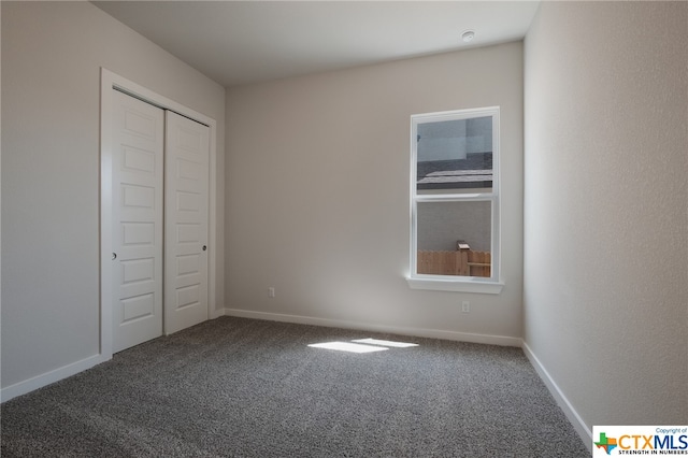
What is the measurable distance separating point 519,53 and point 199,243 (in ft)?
13.0

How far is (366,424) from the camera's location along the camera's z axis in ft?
5.76

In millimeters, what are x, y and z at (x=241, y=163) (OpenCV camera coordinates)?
(-1321, -837, 3902)

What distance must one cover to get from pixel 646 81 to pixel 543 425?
1794mm

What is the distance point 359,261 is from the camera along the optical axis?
3420 millimetres

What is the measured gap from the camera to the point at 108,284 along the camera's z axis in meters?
2.59

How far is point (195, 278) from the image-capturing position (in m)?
3.59

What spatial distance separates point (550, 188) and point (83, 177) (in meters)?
3.54

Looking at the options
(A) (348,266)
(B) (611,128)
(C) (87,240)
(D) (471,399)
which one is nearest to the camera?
(B) (611,128)

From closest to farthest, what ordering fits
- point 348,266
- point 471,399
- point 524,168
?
point 471,399
point 524,168
point 348,266

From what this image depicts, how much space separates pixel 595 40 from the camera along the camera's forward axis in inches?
60.5

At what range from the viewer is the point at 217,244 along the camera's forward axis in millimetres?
3902

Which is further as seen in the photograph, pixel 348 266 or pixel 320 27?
pixel 348 266

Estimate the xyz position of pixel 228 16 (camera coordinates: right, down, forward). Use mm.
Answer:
(-999, -1836, 2621)

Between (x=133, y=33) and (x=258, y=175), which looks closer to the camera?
(x=133, y=33)

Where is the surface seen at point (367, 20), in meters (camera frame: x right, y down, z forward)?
(0.20, -1.81, 2.64)

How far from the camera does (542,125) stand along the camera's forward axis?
7.68 ft

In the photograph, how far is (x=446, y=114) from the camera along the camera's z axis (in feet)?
10.4

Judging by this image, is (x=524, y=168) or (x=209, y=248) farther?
(x=209, y=248)

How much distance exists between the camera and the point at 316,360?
103 inches

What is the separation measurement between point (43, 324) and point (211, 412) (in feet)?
4.74

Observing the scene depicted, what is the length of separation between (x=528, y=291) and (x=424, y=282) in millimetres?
934

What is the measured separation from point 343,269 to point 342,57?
90.6 inches
